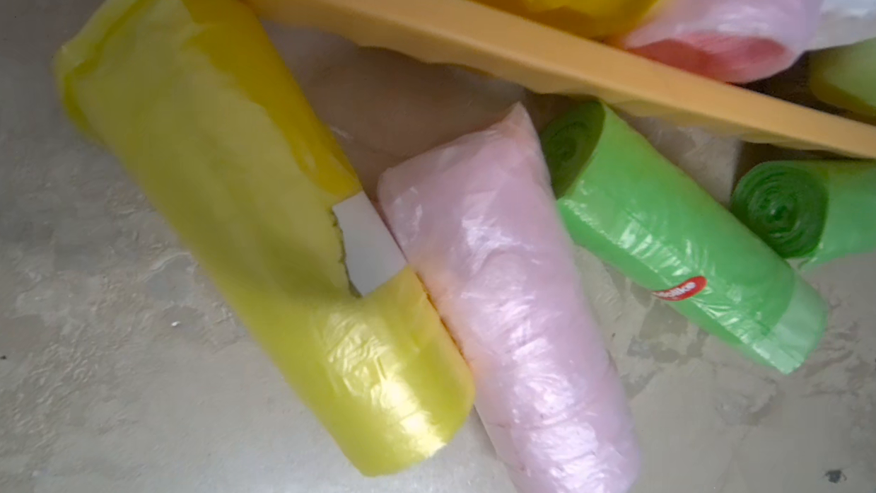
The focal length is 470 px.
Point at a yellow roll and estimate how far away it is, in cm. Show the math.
Location: (257, 230)
Opposite edges: (207, 275), (345, 161)
Span in pixels = √((345 - 207)² + (275 - 161)²) = 179 px
True span ≈ 4.6 cm
Distance from the camera = focal length × true span / span in pixels = 470 × 4.6 / 179 = 12.1 cm
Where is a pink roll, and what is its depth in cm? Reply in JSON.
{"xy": [512, 318], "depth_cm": 14.3}
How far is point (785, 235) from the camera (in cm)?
20.5
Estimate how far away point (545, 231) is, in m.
0.139
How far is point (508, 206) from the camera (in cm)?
13.3
